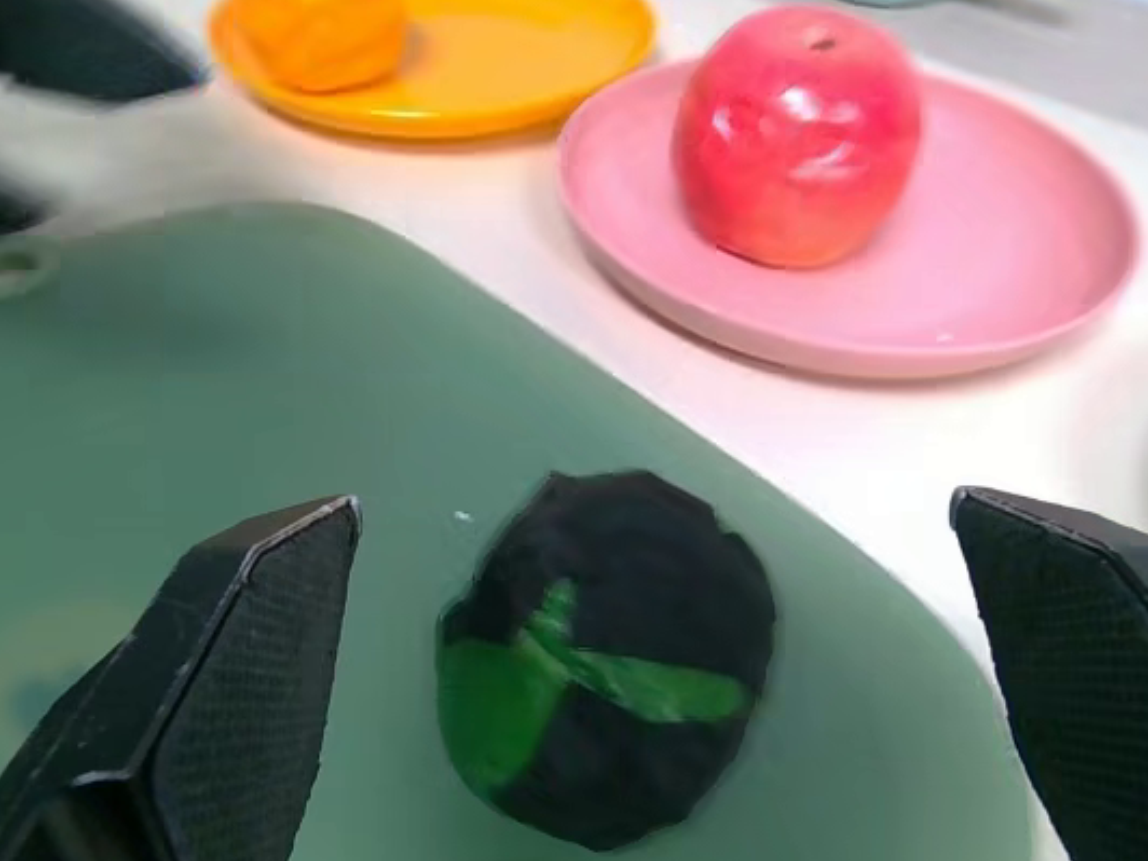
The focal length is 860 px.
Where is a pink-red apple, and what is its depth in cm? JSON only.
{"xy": [797, 126], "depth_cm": 25.2}
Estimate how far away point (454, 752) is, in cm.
14.6
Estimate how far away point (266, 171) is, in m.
0.326
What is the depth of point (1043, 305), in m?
0.266
